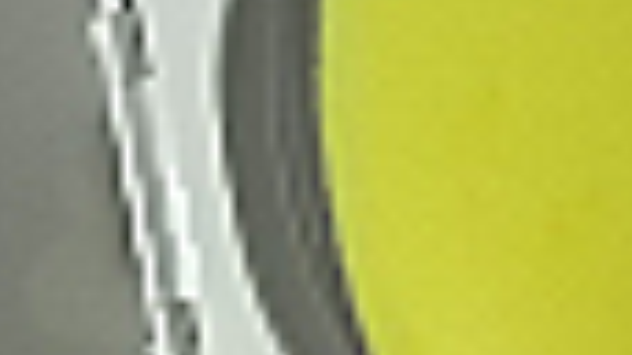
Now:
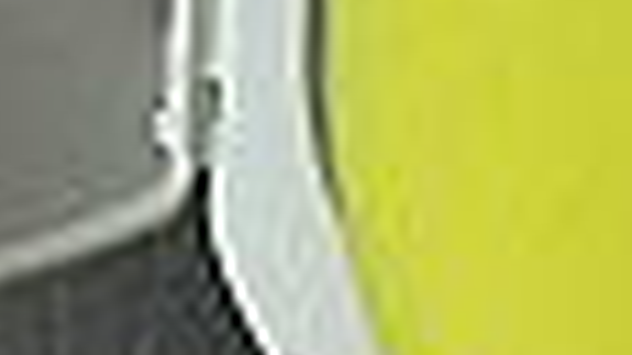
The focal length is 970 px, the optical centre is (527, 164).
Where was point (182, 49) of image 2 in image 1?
[153, 281]
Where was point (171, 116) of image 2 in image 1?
[161, 346]
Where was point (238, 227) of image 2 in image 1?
out of view
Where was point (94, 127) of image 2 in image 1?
out of view
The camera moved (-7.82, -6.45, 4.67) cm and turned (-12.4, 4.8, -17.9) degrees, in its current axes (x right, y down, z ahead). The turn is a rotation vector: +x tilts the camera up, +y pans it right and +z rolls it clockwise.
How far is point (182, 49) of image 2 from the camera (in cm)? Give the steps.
Same point in image 1: (153, 281)
Lens distortion: small
Corrected for the turn = (153, 281) rotated by (12.4, -4.8, 17.9) degrees = (67, -66)
Disparity in x = 67 - 182 = -115 px
Pixels from centre = 67 - 527 = -460 px
Depth = (focal length · move right - pixels from centre · move ahead) / disparity = (970 · (-7.82) - (-460) · 4.67) / (-115) = (-7585.4 - (-2148.2)) / (-115) = -5437.2 / (-115) = 47.3 cm
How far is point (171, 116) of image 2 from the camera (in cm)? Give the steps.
Same point in image 1: (161, 346)
Lens distortion: small
Corrected for the turn = (161, 346) rotated by (12.4, -4.8, 17.9) degrees = (61, 2)
Disparity in y = 2 - 116 = -114 px
Pixels from centre = 2 - 164 = -162 px
Depth = (focal length · move down - pixels from centre · move ahead) / disparity = (970 · (-6.45) - (-162) · 4.67) / (-114) = (-6256.5 - (-756.54)) / (-114) = -5499.96 / (-114) = 48.2 cm
